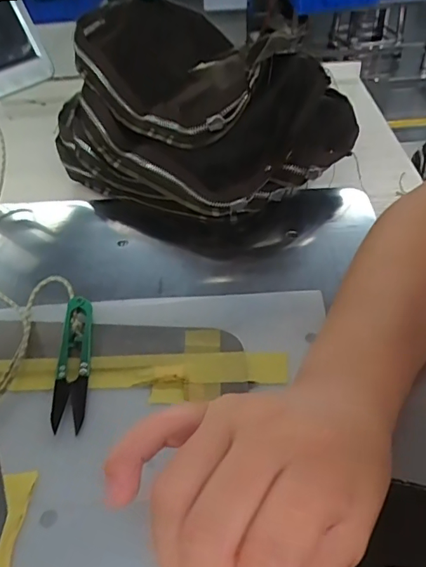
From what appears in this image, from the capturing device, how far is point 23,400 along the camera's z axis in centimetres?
30.7

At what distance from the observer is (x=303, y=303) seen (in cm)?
35.5

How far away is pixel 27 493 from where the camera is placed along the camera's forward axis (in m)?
0.264

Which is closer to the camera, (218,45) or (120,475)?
(120,475)

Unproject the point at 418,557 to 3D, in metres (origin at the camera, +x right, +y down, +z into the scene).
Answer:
(0.097, 0.129, 0.226)

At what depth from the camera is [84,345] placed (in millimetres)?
335

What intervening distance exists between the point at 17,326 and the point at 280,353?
0.192 metres

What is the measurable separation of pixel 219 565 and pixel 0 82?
1.548 feet

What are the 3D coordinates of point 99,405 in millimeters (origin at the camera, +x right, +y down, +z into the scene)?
(-72, 78, 305)

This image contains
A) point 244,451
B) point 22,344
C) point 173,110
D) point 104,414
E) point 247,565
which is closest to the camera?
point 247,565

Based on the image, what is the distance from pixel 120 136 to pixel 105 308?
198mm

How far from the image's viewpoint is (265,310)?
0.355 m

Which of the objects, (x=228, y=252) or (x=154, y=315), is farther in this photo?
(x=228, y=252)

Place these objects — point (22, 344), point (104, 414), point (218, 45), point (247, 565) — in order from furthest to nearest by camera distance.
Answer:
point (218, 45) > point (22, 344) > point (104, 414) > point (247, 565)

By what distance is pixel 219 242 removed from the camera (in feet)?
1.456

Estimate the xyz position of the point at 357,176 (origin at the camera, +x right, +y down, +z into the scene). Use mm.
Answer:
(138, -102, 458)

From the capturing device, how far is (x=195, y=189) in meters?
0.403

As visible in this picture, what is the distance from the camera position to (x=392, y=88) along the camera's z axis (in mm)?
2272

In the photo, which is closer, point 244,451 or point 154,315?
point 244,451

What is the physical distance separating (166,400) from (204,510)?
15.7 cm

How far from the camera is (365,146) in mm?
553

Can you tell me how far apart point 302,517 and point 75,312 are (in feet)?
0.827

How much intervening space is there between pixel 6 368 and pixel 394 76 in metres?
2.316
